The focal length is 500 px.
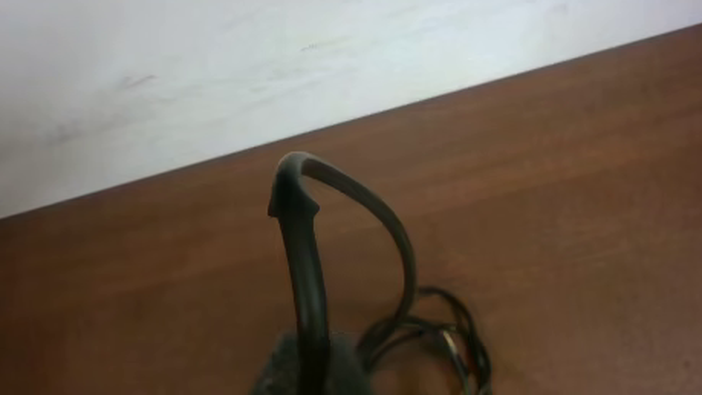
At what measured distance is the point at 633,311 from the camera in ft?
1.63

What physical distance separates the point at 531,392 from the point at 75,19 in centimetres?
53.4

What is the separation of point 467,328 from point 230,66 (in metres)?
0.36

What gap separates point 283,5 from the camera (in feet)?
1.48

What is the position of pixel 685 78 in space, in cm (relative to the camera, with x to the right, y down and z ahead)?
(38.6, -13.8, 58.8)

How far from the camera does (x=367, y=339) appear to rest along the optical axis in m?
0.52

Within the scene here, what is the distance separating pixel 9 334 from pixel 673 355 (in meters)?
0.73

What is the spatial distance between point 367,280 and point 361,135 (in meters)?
0.19

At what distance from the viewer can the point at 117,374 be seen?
0.55 meters

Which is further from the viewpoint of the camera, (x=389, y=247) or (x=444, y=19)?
(x=389, y=247)

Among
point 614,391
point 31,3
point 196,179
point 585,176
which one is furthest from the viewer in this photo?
point 196,179

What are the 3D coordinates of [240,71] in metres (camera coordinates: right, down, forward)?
(-0.117, -0.133, 0.514)

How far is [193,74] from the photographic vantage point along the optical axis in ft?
1.65

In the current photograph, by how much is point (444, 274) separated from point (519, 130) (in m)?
0.20

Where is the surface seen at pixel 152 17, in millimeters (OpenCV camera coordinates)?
(-178, -161, 428)

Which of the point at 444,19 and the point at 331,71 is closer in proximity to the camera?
the point at 444,19

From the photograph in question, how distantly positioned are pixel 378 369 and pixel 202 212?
28.7 centimetres

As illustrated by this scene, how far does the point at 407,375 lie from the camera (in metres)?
0.50

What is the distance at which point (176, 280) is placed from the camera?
0.59 metres

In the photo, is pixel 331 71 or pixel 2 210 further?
pixel 2 210

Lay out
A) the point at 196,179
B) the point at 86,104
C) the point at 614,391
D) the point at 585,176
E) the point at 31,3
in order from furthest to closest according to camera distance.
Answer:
the point at 196,179
the point at 585,176
the point at 86,104
the point at 614,391
the point at 31,3

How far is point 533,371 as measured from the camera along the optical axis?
1.601ft

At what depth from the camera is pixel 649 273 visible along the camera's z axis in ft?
1.67
